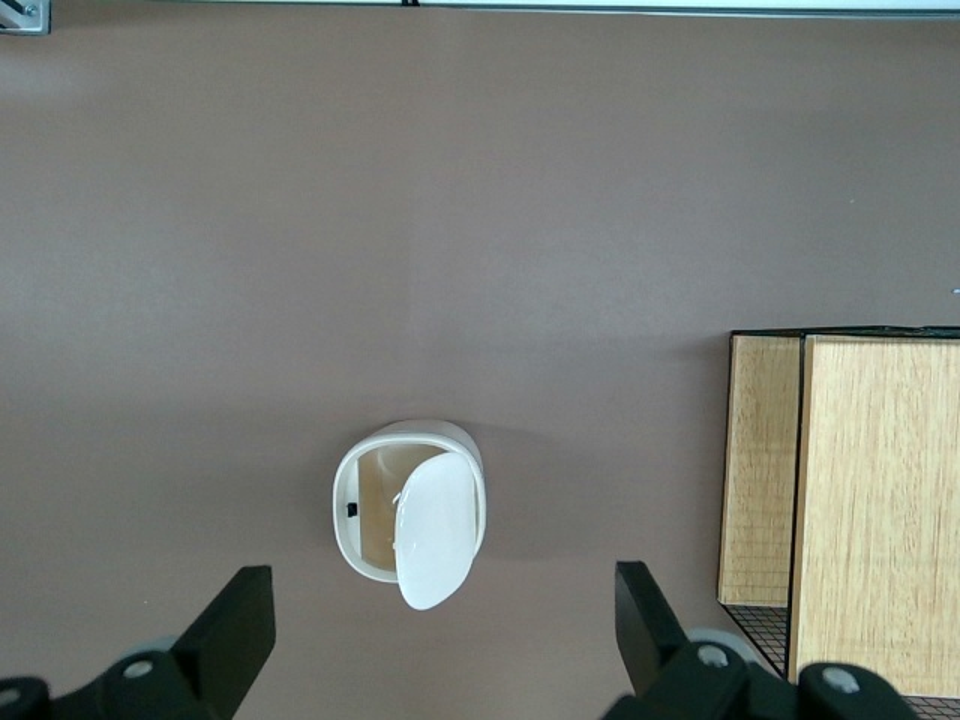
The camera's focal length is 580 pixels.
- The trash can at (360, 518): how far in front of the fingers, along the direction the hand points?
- roughly 33.9 centimeters
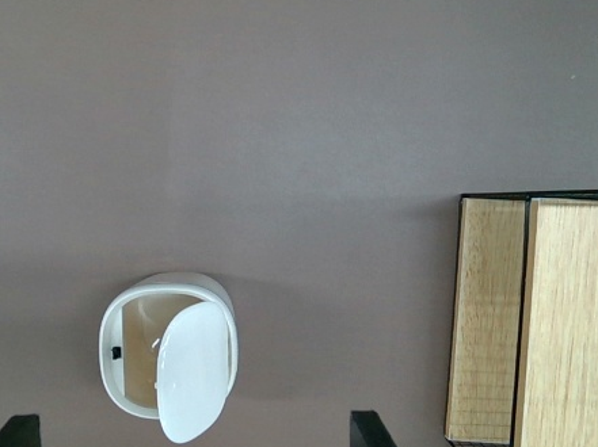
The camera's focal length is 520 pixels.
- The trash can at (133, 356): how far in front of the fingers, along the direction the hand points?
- roughly 34.1 centimeters
